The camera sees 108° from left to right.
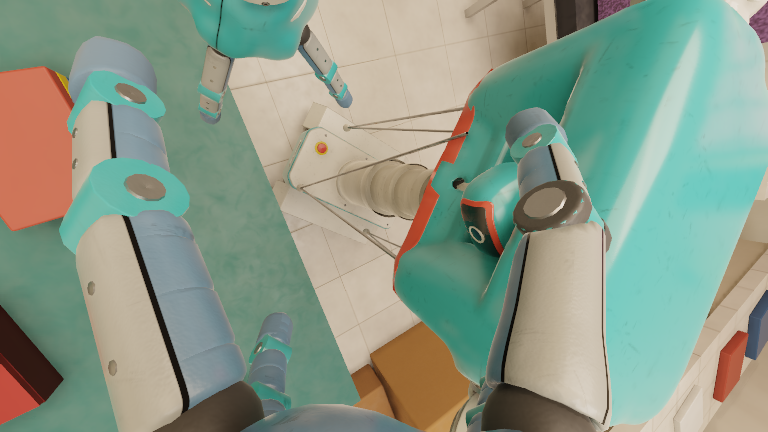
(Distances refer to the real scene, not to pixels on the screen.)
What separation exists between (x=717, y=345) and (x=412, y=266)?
1825 millimetres

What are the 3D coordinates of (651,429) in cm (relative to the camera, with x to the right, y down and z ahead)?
(103.5, 82.6, 108.7)

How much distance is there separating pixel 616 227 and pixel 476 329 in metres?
0.148

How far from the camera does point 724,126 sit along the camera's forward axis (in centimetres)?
24.7

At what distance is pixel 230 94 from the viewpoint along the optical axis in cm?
44.9

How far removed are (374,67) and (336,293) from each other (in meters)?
1.079

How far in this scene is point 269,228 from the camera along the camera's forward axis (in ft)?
1.674

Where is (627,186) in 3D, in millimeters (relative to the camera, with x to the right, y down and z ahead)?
(194, -23, 223)

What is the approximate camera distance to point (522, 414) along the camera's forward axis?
0.130 feet

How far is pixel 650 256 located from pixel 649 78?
148 millimetres

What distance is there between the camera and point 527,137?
8.3 cm

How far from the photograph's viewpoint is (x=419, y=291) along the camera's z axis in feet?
1.223

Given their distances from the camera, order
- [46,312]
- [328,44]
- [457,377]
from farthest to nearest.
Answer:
[457,377]
[328,44]
[46,312]

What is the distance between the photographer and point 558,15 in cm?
107.7

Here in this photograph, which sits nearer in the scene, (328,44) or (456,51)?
(328,44)

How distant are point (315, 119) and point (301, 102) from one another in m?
0.143

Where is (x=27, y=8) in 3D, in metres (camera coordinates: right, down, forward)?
(-0.435, -0.253, 0.343)

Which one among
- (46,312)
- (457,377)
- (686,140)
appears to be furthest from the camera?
(457,377)

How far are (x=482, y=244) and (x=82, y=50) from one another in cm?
33.5

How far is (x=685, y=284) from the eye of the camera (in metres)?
0.262

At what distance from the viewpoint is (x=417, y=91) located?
1394 mm

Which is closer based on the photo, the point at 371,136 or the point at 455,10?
the point at 371,136

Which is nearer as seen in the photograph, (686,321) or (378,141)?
(686,321)
